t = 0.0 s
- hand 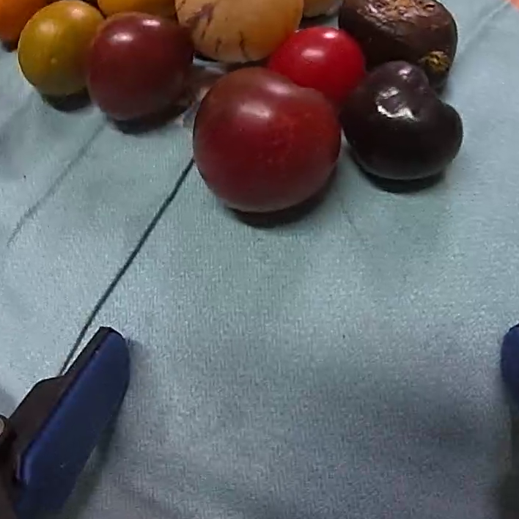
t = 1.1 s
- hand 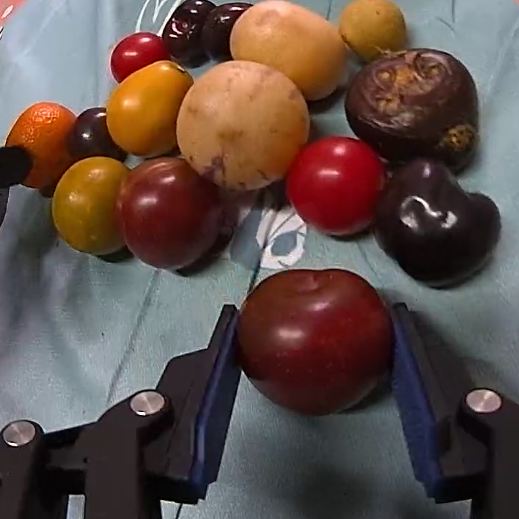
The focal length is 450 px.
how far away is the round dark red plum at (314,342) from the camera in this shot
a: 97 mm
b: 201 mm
a: 97 mm
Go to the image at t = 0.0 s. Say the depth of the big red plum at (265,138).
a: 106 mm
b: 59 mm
a: 106 mm
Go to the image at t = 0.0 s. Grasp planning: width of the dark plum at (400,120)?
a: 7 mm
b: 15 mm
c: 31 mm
c: 31 mm
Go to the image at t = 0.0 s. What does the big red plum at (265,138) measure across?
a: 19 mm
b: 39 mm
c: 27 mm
b: 39 mm
